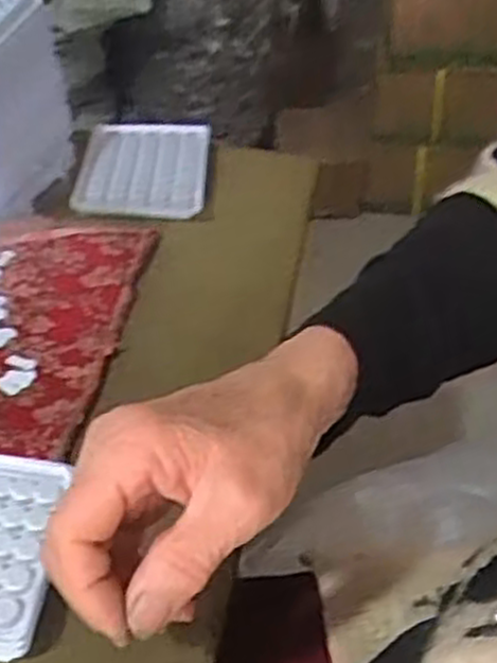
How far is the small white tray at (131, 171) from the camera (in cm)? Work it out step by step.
Edge pixels: (77, 176), (207, 175)
True size ~ 10.1 cm
Size in pixels = sqrt((207 - 77)**2 + (176 - 175)**2) = 130 px
Focal length ~ 840 px
Distance from the camera = focal length * true size / size in pixels = 840 * 10.1 / 130 = 65.3 cm
